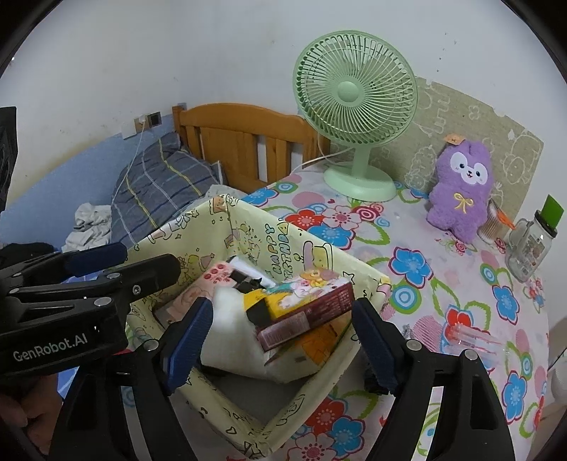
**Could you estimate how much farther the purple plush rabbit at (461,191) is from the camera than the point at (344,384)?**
5.0 inches.

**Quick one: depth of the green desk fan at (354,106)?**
10.8 inches.

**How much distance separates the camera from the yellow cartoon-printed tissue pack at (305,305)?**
5.3 inches.

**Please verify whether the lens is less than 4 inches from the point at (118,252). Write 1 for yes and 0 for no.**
0

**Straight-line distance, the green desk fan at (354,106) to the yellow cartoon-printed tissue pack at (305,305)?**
11.9 inches.

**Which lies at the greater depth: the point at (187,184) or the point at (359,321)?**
The point at (187,184).

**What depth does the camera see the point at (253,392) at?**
6.6 inches.

